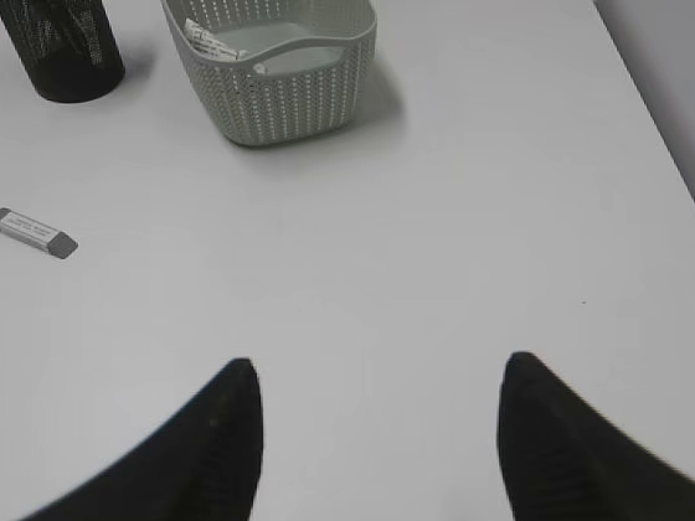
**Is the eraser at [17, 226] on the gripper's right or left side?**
left

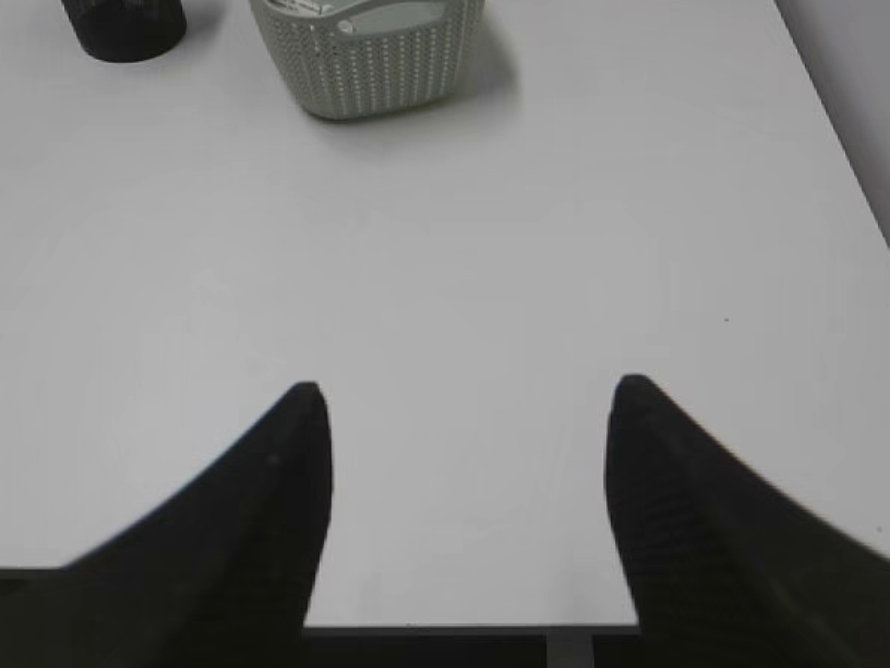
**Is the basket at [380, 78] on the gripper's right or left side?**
left

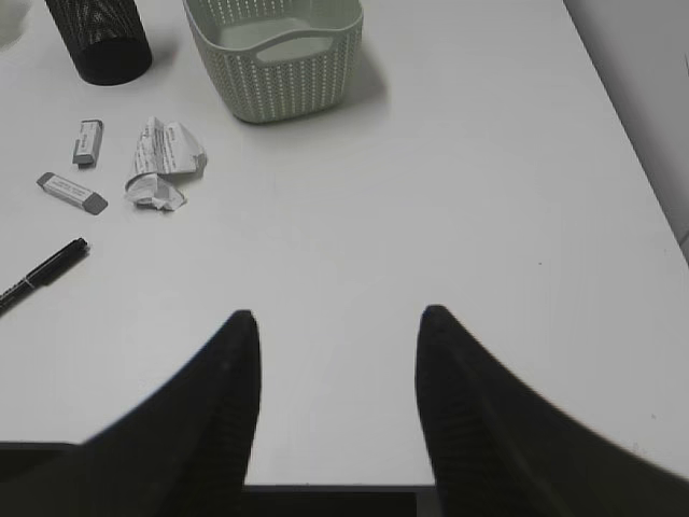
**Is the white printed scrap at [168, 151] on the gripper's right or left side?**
left

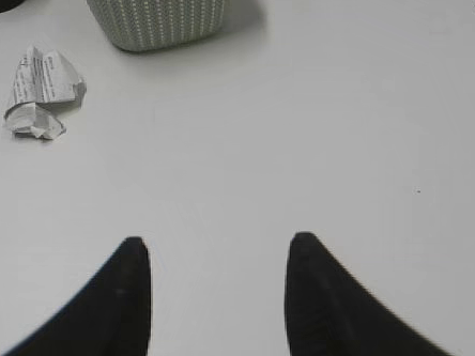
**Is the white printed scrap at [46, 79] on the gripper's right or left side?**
left

